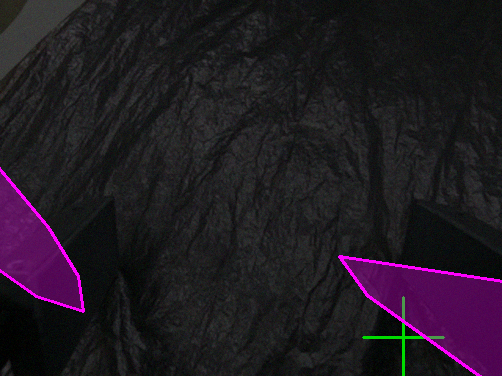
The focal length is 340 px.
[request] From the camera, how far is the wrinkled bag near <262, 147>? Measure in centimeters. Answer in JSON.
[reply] {"answer_cm": 12.2}
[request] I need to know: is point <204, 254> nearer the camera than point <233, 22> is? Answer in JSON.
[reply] {"answer": true}
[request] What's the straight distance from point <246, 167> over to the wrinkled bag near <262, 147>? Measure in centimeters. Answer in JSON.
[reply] {"answer_cm": 1.0}
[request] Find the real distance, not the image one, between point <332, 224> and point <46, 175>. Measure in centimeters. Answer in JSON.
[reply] {"answer_cm": 9.6}
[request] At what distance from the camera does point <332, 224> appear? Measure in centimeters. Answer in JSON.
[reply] {"answer_cm": 11.0}
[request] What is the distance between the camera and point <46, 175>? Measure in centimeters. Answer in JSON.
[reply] {"answer_cm": 11.1}
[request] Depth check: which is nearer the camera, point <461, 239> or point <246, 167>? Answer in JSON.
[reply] {"answer": "point <461, 239>"}
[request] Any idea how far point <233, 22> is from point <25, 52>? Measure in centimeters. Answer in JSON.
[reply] {"answer_cm": 9.0}
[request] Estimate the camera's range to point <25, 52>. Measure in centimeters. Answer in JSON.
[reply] {"answer_cm": 13.5}
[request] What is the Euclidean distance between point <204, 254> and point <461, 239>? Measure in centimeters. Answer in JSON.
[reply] {"answer_cm": 6.5}
